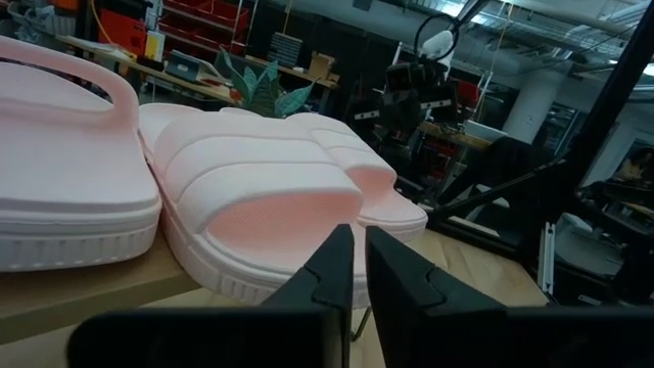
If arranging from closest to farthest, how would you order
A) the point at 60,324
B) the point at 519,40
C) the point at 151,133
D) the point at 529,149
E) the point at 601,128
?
the point at 60,324 → the point at 151,133 → the point at 601,128 → the point at 529,149 → the point at 519,40

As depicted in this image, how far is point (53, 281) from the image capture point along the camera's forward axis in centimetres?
12.1

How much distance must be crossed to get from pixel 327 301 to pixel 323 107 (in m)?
5.077

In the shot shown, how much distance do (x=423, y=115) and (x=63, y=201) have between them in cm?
55.5

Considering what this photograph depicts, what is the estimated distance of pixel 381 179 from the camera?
245mm

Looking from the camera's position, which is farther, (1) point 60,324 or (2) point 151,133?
(2) point 151,133

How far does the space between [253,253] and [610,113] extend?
2.557 ft

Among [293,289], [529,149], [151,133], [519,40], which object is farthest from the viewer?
[519,40]

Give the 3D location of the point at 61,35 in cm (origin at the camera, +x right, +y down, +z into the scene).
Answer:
(-199.4, -113.5, 244.5)

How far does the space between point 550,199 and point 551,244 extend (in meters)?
0.095

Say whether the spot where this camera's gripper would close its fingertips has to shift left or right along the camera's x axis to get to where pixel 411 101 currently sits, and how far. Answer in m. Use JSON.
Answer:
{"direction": "right", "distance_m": 0.129}

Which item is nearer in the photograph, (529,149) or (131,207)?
(131,207)

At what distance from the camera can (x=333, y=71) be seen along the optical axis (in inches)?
195.59

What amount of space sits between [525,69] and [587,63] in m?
0.721

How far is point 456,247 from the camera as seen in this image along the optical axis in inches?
27.73

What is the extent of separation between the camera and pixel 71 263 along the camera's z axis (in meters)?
0.116

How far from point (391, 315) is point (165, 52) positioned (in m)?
2.932

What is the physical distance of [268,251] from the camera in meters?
0.154

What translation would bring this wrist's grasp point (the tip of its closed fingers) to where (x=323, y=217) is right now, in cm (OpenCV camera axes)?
(-1.3, -0.4, 6.0)

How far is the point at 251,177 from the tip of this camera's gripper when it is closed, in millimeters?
65

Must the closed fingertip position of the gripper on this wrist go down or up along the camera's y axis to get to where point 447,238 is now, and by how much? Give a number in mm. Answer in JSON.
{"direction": "down", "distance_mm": 96}

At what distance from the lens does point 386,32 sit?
15.611 feet

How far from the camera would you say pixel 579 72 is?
14.160 feet

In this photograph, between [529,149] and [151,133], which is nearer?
[151,133]

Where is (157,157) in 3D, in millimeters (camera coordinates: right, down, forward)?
(-91, -16, 174)

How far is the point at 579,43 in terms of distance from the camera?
4.191m

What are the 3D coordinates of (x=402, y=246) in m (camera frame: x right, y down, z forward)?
(0.019, 0.016, 0.087)
